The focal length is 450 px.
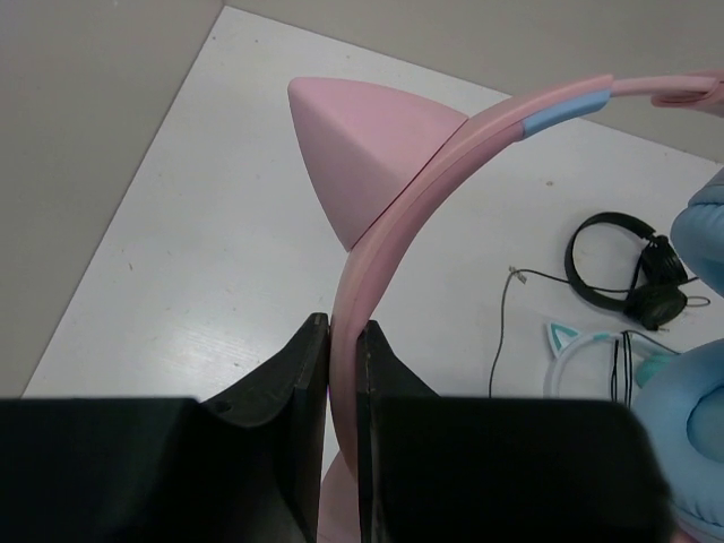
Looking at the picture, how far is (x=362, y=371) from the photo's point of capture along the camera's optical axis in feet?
0.320

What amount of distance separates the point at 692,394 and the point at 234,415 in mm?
174

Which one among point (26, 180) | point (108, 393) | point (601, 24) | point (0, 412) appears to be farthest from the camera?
point (601, 24)

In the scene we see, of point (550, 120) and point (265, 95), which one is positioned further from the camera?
point (265, 95)

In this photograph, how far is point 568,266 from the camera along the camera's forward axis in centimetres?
62.4

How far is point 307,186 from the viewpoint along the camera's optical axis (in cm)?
62.0

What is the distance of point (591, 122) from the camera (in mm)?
729

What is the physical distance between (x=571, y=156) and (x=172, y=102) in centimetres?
61.2

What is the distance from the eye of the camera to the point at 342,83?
0.389ft

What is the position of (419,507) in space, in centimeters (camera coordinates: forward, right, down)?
(3.1, 0.4, 1.6)

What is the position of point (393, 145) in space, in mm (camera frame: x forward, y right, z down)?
(110, 8, -32)

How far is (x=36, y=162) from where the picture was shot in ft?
1.365

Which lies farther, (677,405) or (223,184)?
(223,184)

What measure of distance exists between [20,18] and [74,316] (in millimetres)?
312

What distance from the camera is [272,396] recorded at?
0.081 meters

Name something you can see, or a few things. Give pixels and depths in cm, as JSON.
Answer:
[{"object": "pink cat ear", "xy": [362, 148], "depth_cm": 11.1}, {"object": "pink headband", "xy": [390, 216], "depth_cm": 11.2}]

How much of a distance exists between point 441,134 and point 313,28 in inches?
27.43

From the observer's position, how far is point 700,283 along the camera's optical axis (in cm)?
65.8
